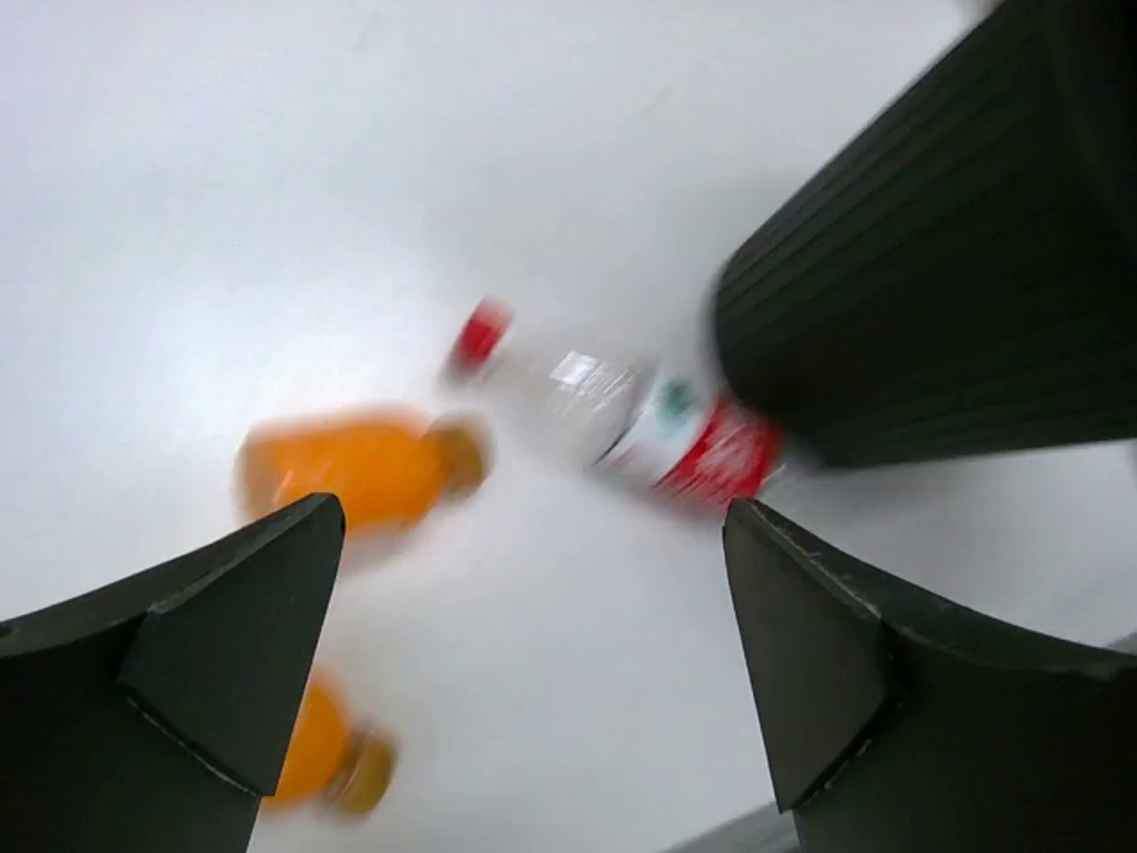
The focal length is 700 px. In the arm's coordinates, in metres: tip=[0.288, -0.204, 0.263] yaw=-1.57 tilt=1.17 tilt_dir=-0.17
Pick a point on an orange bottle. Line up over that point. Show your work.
Orange bottle: pixel (388, 462)
Going straight down, the gripper lands at: (375, 573)
Gap right in the picture ≈ -0.006 m
Gap up in the picture ≈ 0.047 m
Picture right, in the arm's axes = (cos(yaw), sin(yaw)) = (cos(-1.57), sin(-1.57)) = (0.001, -1.000)
Picture up, in the arm's axes = (-sin(yaw), cos(yaw)) = (1.000, 0.001)
Move = gap right × picture right + gap up × picture up = -0.006 × (0.001, -1.000) + 0.047 × (1.000, 0.001) = (0.047, 0.006) m
Target = tip + move = (0.288, -0.204) + (0.047, 0.006) = (0.335, -0.198) m
Distance to move = √(0.047² + 0.006²) = 0.047 m
Lined up before moving (within 0.02 m)? 0.047 ≥ 0.02, so no
